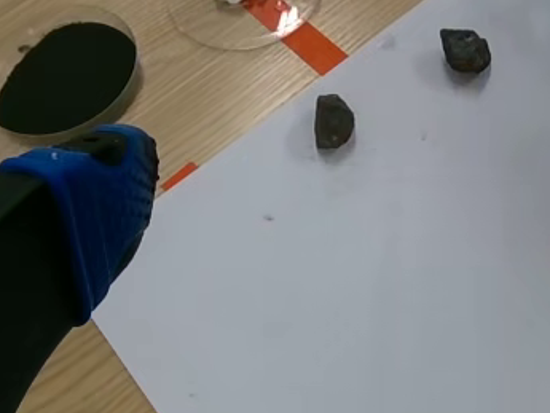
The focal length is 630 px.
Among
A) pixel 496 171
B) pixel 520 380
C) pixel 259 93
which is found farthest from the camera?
pixel 259 93

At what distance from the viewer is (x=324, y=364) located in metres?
0.269

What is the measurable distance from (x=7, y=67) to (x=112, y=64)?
0.210 feet

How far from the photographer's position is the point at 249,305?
28.3 centimetres

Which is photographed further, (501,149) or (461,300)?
(501,149)

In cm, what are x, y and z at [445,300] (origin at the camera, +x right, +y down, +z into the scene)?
(7.4, 4.1, 27.4)

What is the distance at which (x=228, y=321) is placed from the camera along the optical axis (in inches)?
11.05

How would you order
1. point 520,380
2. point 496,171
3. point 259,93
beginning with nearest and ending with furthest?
point 520,380 < point 496,171 < point 259,93

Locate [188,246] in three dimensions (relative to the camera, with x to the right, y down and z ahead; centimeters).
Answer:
(-4.0, 1.8, 29.8)

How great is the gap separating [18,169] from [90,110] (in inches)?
9.84

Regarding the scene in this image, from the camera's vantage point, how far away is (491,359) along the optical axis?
26.2 cm

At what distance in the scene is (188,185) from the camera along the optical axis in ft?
1.023

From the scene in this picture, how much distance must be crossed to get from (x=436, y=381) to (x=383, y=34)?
0.608ft

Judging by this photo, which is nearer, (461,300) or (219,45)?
(461,300)

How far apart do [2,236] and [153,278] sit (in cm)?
21.2

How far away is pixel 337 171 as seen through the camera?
0.306m

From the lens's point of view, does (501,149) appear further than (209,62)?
No

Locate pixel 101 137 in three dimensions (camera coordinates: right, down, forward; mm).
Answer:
(-30, -12, 109)

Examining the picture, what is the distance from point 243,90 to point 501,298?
0.545ft

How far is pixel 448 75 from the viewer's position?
32.4cm

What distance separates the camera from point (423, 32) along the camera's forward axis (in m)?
0.337

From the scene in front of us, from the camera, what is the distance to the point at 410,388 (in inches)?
10.27

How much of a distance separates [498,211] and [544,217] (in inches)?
0.83
